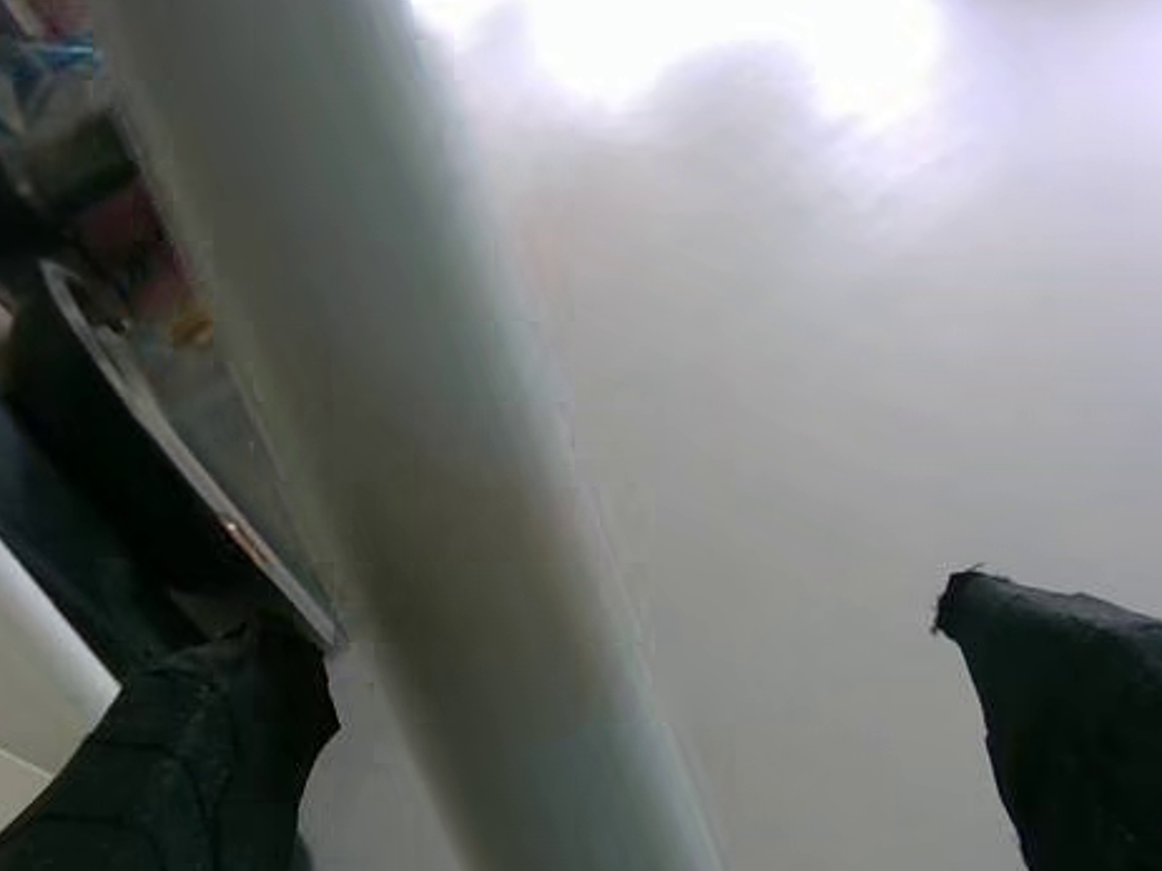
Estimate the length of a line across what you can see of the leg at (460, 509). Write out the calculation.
Actual size ~ 2.3 cm
Endpoints: (336, 560), (564, 467)
Size in pixels = sqrt((564 - 336)**2 + (560 - 467)**2) = 246 px
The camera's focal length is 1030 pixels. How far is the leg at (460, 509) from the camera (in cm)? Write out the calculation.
Distance = focal length * actual size / size in pixels = 1030 * 2.3 / 246 = 9.6 cm
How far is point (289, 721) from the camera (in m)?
0.09
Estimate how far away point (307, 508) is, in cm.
9.5
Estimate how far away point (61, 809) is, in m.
0.07
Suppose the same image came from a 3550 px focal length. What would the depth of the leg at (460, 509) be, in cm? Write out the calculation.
Distance = focal length * actual size / size in pixels = 3550 * 2.3 / 246 = 33.2 cm
